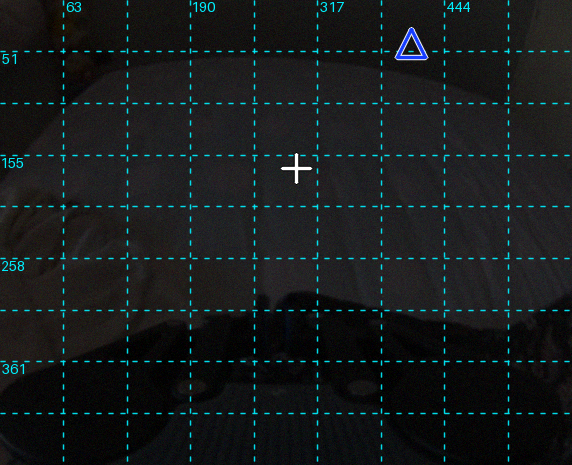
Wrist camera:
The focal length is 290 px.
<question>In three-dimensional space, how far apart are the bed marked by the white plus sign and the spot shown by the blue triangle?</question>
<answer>159.7 cm</answer>
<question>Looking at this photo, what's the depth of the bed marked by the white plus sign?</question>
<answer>45.6 cm</answer>
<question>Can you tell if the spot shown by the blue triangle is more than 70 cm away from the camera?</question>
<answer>Yes</answer>
